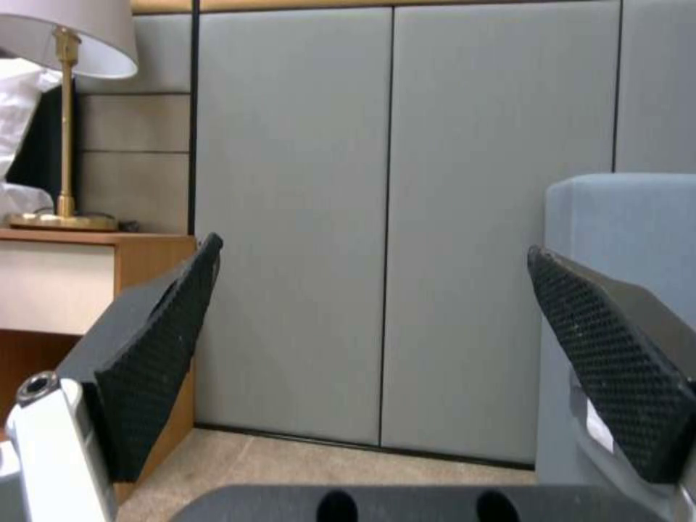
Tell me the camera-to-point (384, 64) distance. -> Depth: 92.8 centimeters.
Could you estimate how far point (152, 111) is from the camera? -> It's about 101.2 centimeters away.
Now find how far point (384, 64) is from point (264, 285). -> About 55.7 centimeters, straight-line.
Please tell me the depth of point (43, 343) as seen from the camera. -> It's 96.5 centimeters away.
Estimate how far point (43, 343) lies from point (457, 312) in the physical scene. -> 113.5 centimeters or so.
